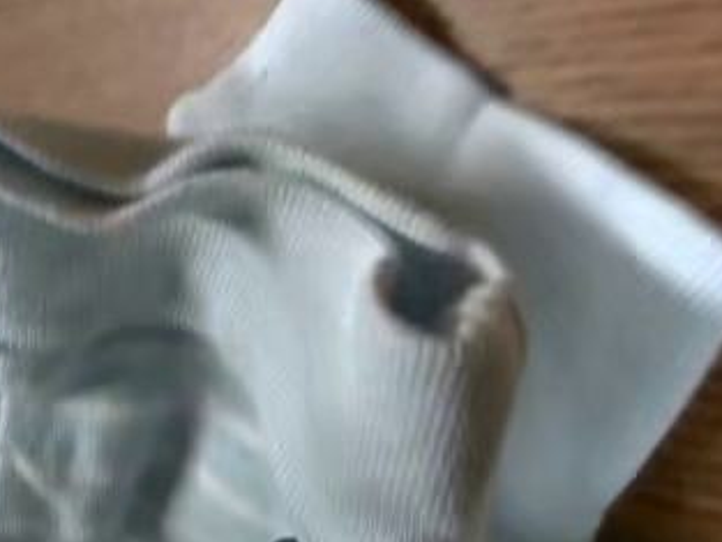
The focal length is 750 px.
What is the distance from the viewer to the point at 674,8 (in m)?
0.08

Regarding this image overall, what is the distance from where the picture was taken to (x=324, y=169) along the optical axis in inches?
3.53

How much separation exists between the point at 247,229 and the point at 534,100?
0.127 feet

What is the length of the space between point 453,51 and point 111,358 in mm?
68

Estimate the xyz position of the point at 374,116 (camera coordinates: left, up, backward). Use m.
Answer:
(-0.002, 0.020, -0.099)

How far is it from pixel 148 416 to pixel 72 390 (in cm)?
1.3

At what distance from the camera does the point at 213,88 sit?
112 millimetres

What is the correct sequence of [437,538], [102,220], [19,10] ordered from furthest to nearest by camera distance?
[19,10] > [102,220] > [437,538]

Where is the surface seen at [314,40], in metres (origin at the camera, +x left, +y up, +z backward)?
(0.006, 0.031, -0.103)

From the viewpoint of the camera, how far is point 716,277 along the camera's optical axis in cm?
7.7

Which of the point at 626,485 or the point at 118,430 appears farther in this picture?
the point at 118,430

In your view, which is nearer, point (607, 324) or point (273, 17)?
point (607, 324)

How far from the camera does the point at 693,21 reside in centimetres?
8.0

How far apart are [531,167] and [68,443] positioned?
84 mm

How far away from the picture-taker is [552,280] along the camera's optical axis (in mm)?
87

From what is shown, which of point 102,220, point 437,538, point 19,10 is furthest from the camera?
point 19,10

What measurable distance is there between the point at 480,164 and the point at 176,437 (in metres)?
0.06

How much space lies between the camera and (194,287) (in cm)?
10.6

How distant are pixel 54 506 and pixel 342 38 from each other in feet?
0.29

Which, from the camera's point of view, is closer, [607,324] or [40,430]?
[607,324]

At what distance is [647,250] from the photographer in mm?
81

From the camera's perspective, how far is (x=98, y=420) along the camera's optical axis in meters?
0.12

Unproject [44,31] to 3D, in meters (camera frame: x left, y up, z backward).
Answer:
(0.060, 0.045, -0.140)
